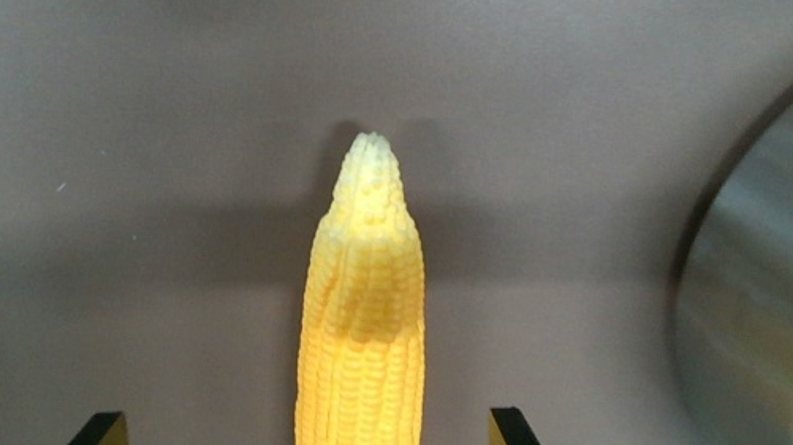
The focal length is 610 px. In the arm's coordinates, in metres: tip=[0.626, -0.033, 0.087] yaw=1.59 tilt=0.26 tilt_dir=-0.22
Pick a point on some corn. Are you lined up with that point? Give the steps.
Corn: at (361, 384)
Going straight down, the gripper lands at: (325, 325)
Offset right in the picture ≈ 0.013 m
Offset up in the picture ≈ -0.021 m
Picture right, in the arm's axes = (cos(yaw), sin(yaw)) = (cos(1.59), sin(1.59)) = (-0.019, 1.000)
Picture up, in the arm's axes = (-sin(yaw), cos(yaw)) = (-1.000, -0.019)
Move = offset right × picture right + offset up × picture up = 0.013 × (-0.019, 1.000) + (-0.021) × (-1.000, -0.019) = (0.021, 0.013) m
New position = tip + move = (0.626, -0.033) + (0.021, 0.013) = (0.647, -0.020) m
Length of the move = √(0.021² + 0.013²) = 0.025 m
Lined up (within 0.02 m)? 0.025 ≥ 0.02, so no
